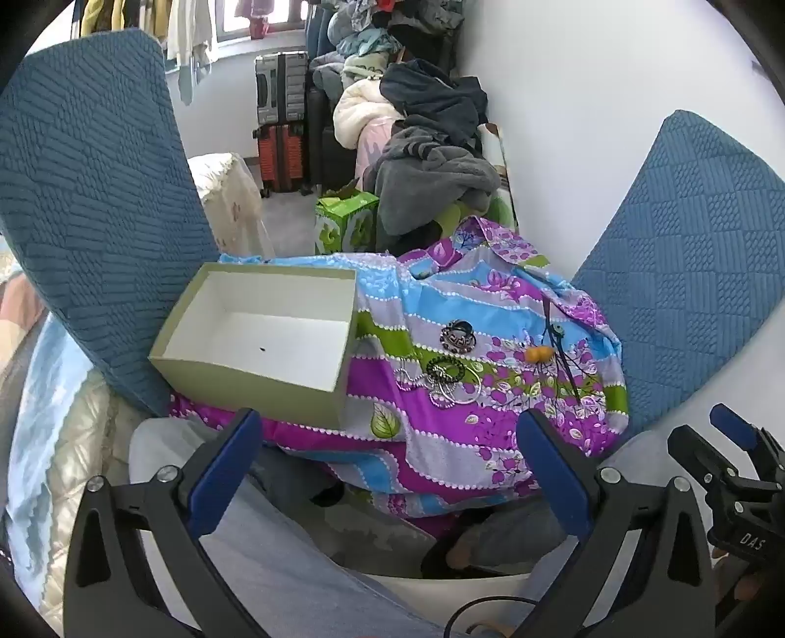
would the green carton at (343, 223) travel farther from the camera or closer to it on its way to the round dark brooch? Closer.
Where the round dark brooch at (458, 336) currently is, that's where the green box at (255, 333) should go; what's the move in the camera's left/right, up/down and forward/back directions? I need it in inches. 12.6 inches right, 0.1 inches down, 0.9 inches forward.
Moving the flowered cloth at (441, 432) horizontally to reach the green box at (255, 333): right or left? Left.
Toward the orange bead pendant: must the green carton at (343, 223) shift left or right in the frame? Right.
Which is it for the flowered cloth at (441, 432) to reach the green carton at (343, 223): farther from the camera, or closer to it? Farther.
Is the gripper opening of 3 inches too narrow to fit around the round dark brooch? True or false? False.
